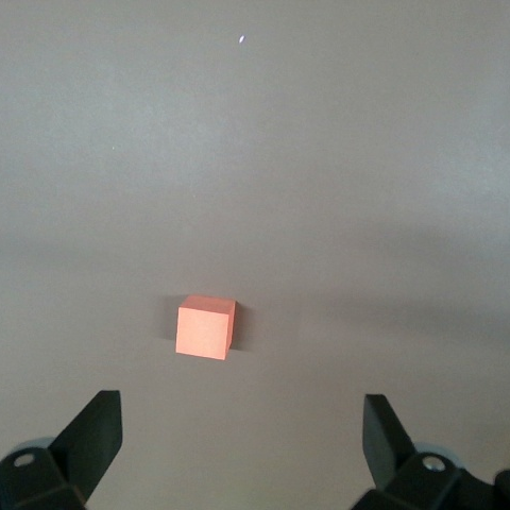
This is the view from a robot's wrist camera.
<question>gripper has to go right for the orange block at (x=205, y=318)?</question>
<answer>No</answer>
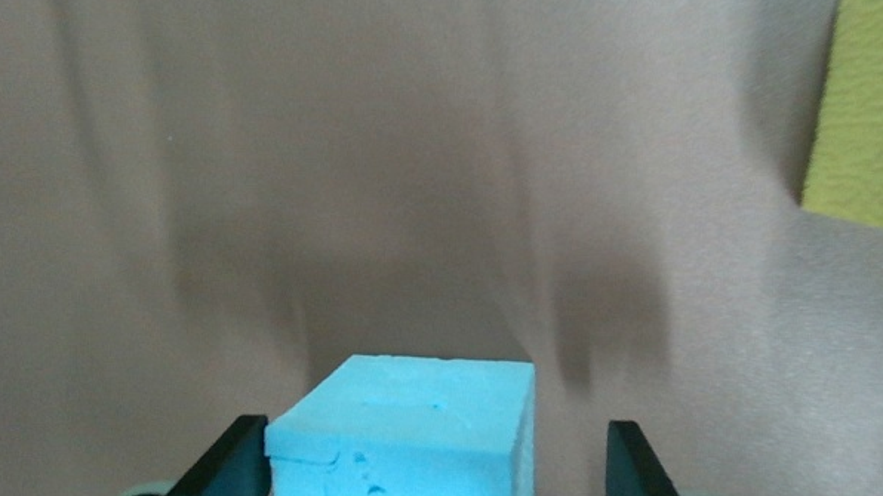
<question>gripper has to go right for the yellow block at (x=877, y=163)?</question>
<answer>Yes</answer>
